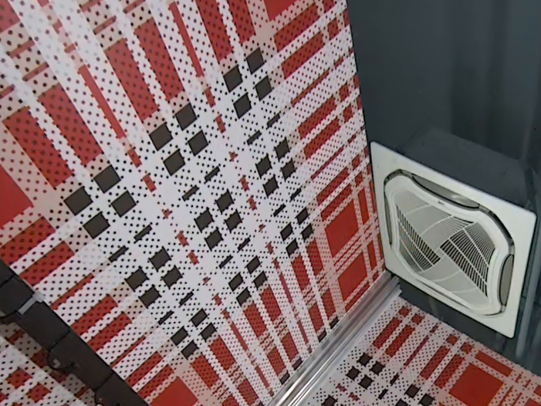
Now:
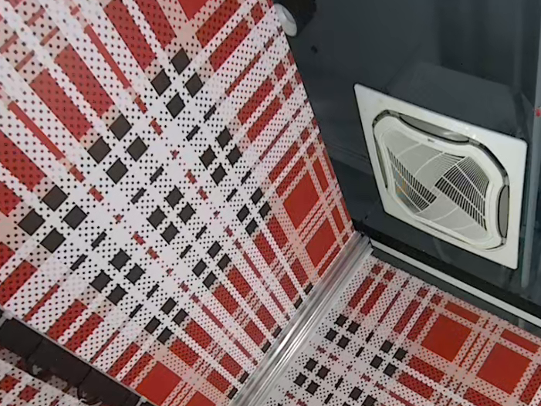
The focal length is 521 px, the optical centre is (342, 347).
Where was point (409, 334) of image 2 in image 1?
[436, 381]
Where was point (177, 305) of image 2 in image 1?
[208, 318]
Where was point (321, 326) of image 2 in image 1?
[343, 363]
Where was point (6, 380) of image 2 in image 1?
[17, 374]
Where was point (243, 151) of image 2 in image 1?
[297, 167]
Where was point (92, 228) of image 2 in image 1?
[138, 219]
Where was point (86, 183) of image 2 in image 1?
[142, 169]
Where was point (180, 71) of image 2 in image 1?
[252, 71]
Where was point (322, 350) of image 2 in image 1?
[343, 388]
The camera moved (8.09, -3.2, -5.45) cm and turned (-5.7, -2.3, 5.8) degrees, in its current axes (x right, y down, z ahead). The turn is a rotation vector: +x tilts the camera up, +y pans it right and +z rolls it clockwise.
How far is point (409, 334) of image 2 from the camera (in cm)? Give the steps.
Same point in image 1: (436, 381)
Lens distortion: small
Without the rotation = (436, 381) rotated by (5.7, 2.3, -5.8) degrees = (458, 318)
Parallax in x = 458 - 409 = 49 px
Pixels from centre = 458 - 342 = 116 px
Depth = (focal length × move right - pixels from centre × move ahead) / parallax = (521 × 8.09 - 116 × (-5.45)) / 49 = (4214.89 - (-632.2)) / 49 = 4847.09 / 49 = 98.9 cm
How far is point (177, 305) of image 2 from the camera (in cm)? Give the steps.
Same point in image 1: (208, 318)
Lens distortion: small
Without the rotation = (208, 318) rotated by (5.7, 2.3, -5.8) degrees = (224, 279)
Parallax in x = 224 - 177 = 47 px
Pixels from centre = 224 - 342 = -118 px
Depth = (focal length × move right - pixels from centre × move ahead) / parallax = (521 × 8.09 - (-118) × (-5.45)) / 47 = (4214.89 - 643.1) / 47 = 3571.79 / 47 = 76.0 cm
